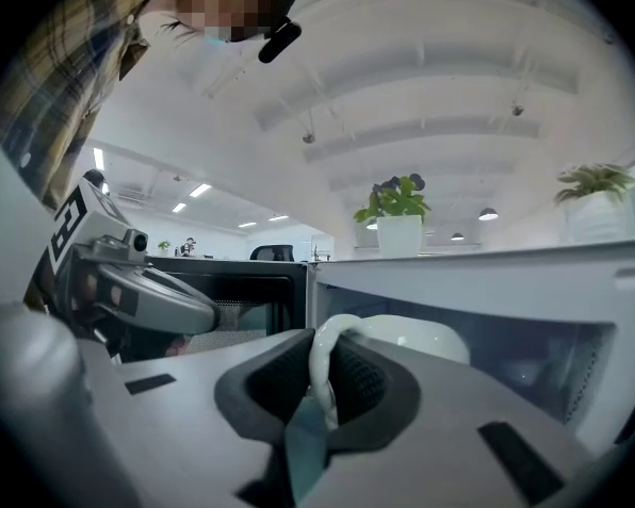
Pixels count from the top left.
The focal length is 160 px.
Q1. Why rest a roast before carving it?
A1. Resting lets the juices settle back into the meat, so less is lost when it is cut.

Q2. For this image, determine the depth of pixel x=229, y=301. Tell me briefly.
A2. 9 in or so.

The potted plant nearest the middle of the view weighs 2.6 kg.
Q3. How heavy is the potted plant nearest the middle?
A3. 2.6 kg

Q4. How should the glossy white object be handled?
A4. Grip it gently but securely by its curved part, and avoid knocking it against hard surfaces.

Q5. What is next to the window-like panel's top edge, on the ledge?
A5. Potted green plants are sitting on the ledge above the panel.

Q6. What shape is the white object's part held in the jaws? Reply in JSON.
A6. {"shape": "curved"}

